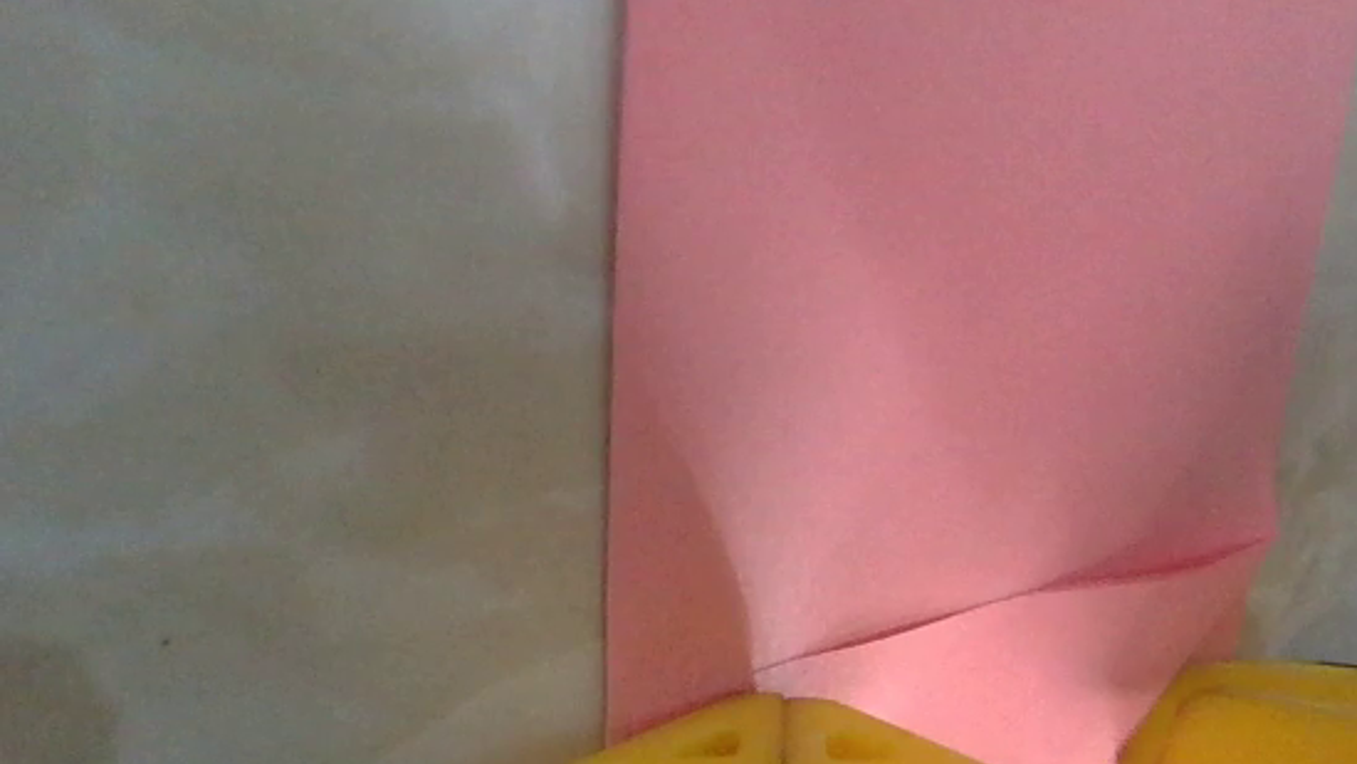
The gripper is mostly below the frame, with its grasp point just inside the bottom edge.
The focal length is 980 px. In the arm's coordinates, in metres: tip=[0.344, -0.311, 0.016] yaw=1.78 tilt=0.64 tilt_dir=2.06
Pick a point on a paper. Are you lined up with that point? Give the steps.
Paper: pixel (989, 211)
Going straight down, the gripper lands at: (775, 740)
Offset right in the image ≈ 0.023 m
Offset up in the image ≈ 0.049 m
Image right, in the arm's axes = (cos(yaw), sin(yaw)) = (cos(1.78), sin(1.78)) = (-0.208, 0.978)
Image up, in the arm's axes = (-sin(yaw), cos(yaw)) = (-0.978, -0.208)
Move = offset right · image right + offset up · image up = 0.023 · (-0.208, 0.978) + 0.049 · (-0.978, -0.208) = (-0.053, 0.012) m
Target = tip + move = (0.344, -0.311) + (-0.053, 0.012) = (0.291, -0.299) m
Length of the move = √((-0.053)² + 0.012²) = 0.054 m
Lined up (within 0.02 m)? 0.054 ≥ 0.02, so no
